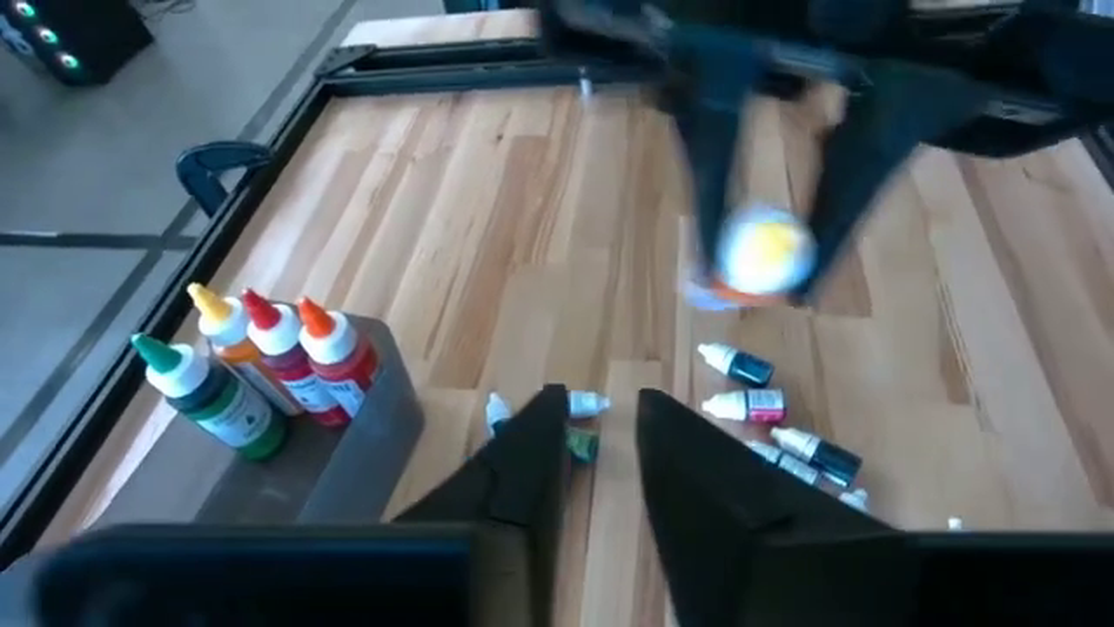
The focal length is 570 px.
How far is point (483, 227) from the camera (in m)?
0.491
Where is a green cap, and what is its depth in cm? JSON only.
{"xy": [161, 356], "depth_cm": 30.2}
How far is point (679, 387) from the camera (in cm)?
36.8
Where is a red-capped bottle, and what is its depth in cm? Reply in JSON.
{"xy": [272, 330], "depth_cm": 31.6}
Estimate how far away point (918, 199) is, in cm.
44.0
